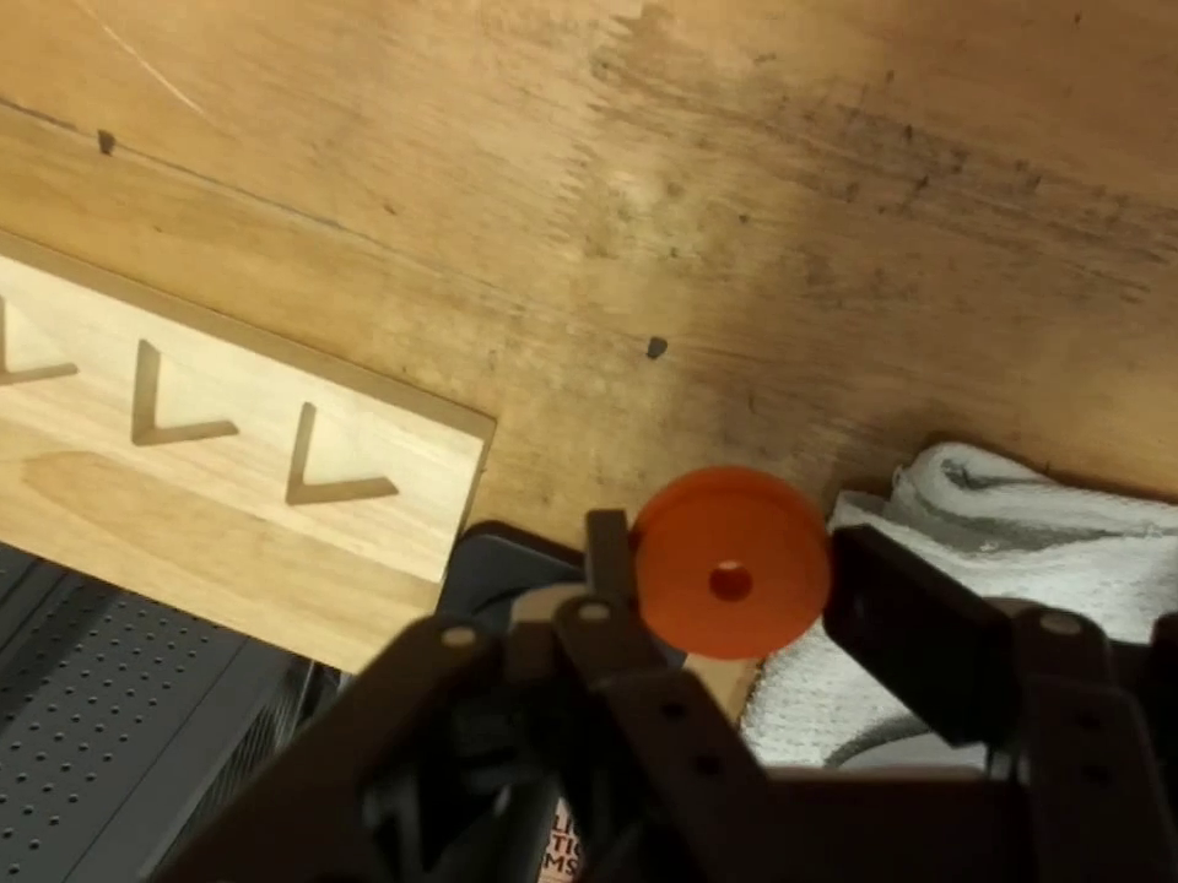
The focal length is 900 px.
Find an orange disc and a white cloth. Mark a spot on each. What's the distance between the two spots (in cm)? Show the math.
Orange disc: at (729, 521), depth ~ 15.3 cm
White cloth: at (1024, 541), depth ~ 22.4 cm
Difference across the image ~ 8.6 cm
Depth difference = 22.4 - 15.3 = 7.1 cm
Total distance = sqrt(difference across the image**2 + depth difference**2) = sqrt(8.6**2 + 7.1**2) = 11.2 cm
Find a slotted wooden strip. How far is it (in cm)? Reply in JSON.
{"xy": [101, 357], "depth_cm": 25.1}
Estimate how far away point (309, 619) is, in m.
0.300
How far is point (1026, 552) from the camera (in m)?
0.221
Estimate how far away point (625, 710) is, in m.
0.097
